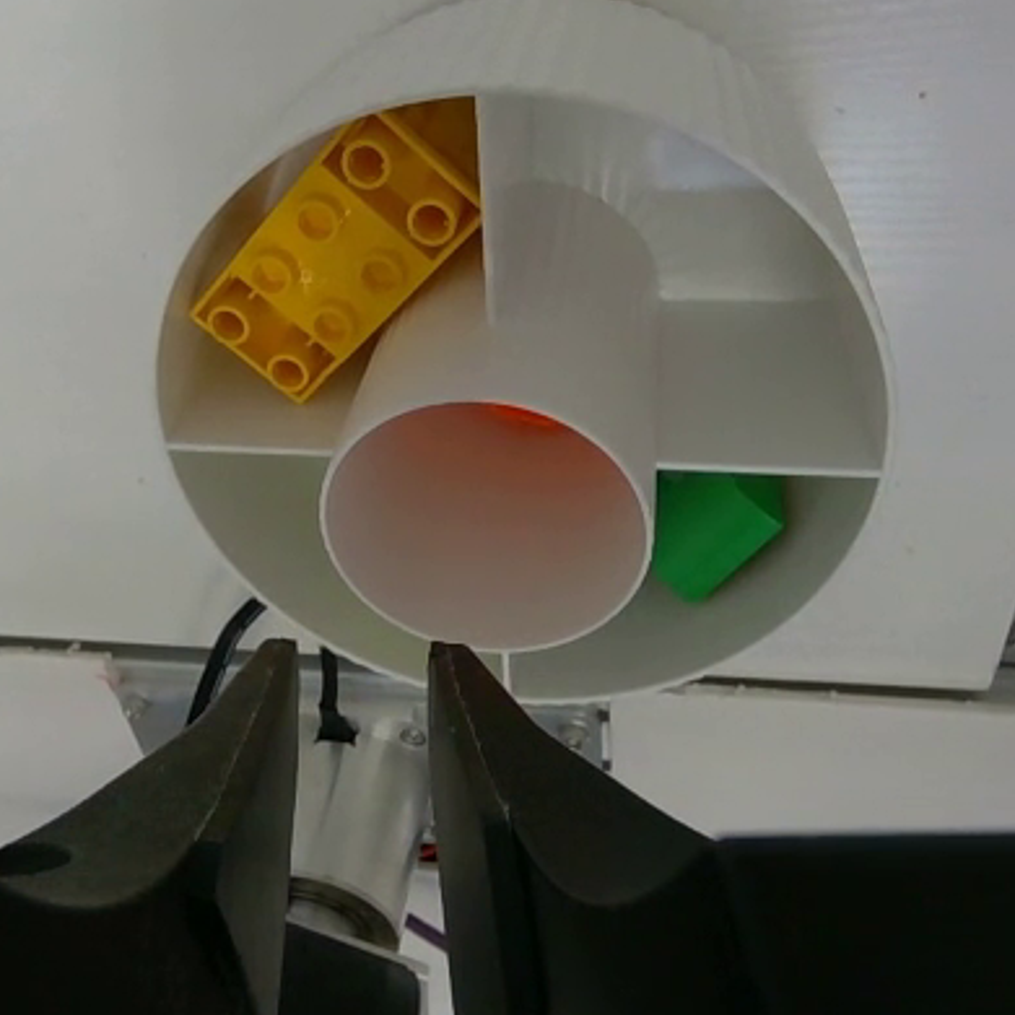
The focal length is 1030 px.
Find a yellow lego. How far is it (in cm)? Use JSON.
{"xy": [388, 206], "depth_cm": 19.7}
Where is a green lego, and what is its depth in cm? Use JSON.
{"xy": [715, 517], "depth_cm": 23.3}
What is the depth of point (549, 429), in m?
0.233
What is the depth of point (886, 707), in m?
0.349
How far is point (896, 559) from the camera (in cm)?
31.7
